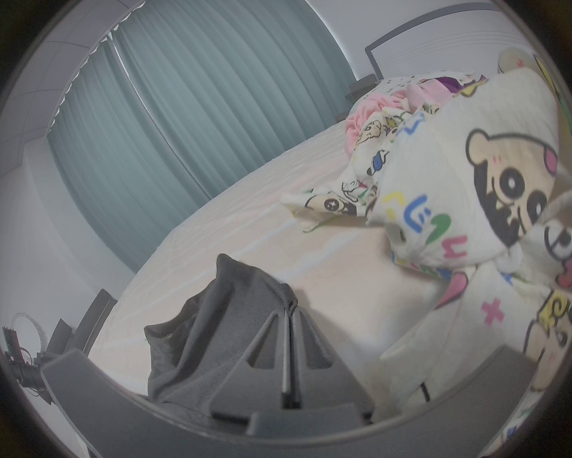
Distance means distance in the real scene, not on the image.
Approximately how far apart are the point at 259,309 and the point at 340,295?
6.1 cm

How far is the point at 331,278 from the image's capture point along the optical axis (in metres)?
0.101

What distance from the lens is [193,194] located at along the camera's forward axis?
126.7 centimetres

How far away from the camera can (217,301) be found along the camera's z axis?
12.9 centimetres

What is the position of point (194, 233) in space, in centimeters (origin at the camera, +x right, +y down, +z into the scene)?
(-28.9, 1.2, 44.9)

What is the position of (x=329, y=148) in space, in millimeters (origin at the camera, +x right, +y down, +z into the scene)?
(119, -220, 386)

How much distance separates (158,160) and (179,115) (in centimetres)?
43.0

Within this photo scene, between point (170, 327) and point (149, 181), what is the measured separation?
1.620 metres

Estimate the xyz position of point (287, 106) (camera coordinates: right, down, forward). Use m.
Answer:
(0.013, -0.998, 1.047)

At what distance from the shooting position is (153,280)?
12.82 inches

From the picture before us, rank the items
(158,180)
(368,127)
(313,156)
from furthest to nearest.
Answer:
(158,180) > (313,156) > (368,127)

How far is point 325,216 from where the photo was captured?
140 millimetres

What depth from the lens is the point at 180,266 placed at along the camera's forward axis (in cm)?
28.3

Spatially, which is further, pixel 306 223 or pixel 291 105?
pixel 291 105

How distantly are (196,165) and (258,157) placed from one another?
21.45 inches

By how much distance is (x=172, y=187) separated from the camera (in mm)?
1194

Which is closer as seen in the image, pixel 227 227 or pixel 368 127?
pixel 368 127

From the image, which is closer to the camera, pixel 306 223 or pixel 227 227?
pixel 306 223

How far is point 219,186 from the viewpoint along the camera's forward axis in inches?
50.21

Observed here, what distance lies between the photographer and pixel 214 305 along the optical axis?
12.6 centimetres

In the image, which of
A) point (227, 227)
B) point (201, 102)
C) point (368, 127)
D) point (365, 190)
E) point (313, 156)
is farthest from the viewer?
point (201, 102)

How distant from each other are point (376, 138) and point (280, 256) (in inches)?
6.50

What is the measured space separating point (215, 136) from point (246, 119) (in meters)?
0.285
